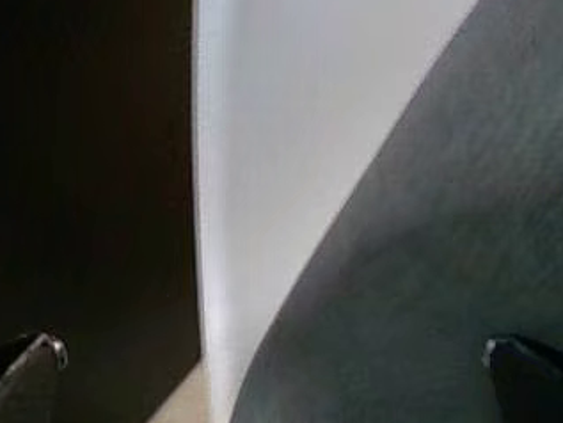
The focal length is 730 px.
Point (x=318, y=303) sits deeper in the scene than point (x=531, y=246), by 0.03 meters.
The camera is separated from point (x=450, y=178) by 0.13 meters.
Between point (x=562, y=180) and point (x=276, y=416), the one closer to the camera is point (x=562, y=180).
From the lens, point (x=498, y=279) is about 0.12 meters away.
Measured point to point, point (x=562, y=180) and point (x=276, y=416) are 0.07 meters apart.
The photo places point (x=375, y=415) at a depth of 0.12 meters.
